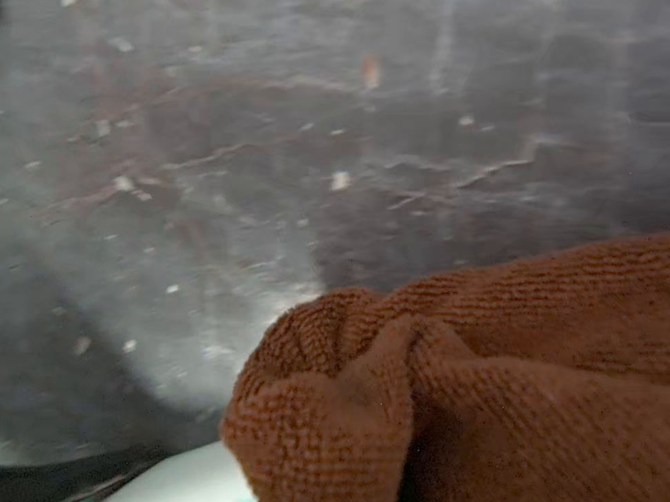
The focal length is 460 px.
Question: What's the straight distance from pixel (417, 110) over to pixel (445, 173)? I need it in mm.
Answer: 15 mm

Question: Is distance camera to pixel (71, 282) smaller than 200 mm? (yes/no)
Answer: yes

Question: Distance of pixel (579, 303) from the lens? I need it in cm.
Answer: 9.1 cm

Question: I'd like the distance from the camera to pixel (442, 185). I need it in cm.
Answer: 10.7 cm

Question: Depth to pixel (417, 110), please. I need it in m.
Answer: 0.105 m

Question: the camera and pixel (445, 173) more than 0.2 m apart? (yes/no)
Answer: no

